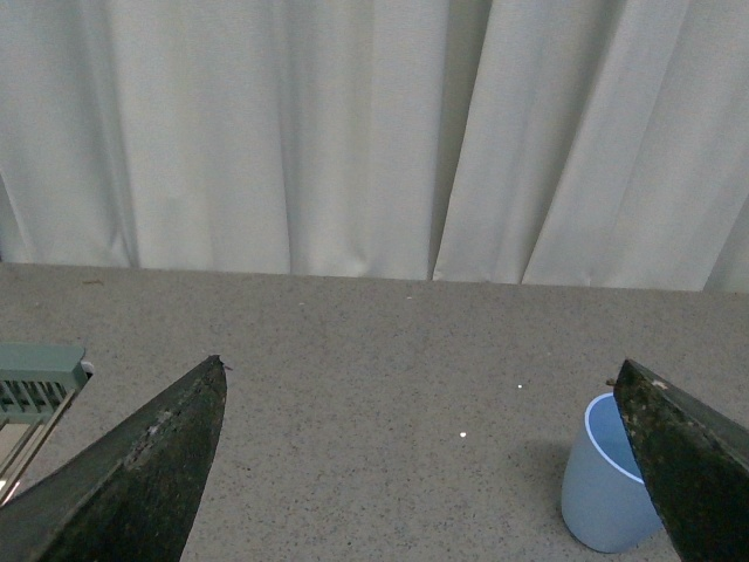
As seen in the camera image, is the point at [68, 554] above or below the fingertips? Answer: Below.
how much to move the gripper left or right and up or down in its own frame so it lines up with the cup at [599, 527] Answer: Right 0.150 m, down 0.245 m.
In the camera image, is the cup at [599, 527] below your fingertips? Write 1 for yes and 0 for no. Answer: 1.
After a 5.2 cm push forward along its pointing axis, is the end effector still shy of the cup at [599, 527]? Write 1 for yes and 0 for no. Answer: 1
